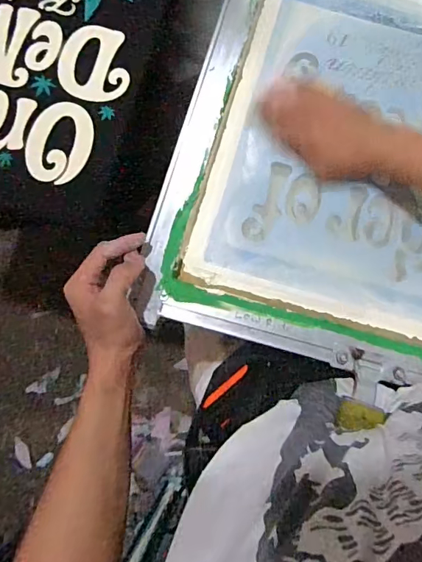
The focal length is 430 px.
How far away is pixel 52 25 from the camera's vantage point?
1.835 feet

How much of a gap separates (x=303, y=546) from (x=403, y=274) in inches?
12.25

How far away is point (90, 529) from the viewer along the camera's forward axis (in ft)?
1.365

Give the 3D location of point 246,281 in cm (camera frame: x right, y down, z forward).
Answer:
(4.5, -0.4, 50.3)

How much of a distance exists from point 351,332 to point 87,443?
0.891 feet

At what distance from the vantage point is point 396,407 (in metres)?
0.439

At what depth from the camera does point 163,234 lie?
485 mm

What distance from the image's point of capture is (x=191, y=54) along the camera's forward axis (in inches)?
21.30

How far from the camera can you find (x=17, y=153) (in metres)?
0.579

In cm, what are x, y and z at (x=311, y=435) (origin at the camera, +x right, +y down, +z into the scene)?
(9.5, 13.4, 41.2)

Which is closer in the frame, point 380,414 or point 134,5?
point 380,414

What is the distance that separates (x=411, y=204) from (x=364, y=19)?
9.96 inches

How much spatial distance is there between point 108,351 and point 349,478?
227mm

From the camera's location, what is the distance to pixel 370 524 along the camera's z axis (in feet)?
0.943

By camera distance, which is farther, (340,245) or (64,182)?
(64,182)

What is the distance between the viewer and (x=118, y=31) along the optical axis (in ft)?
1.784

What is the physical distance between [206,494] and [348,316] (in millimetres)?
229

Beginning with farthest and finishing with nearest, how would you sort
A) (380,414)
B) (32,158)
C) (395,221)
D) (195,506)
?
1. (32,158)
2. (395,221)
3. (380,414)
4. (195,506)

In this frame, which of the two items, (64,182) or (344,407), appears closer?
(344,407)

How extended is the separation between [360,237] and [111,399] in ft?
1.030

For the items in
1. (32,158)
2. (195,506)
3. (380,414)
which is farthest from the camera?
(32,158)

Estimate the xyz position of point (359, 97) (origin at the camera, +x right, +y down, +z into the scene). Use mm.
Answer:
(192, -236, 493)

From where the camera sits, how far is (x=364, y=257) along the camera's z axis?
498 mm
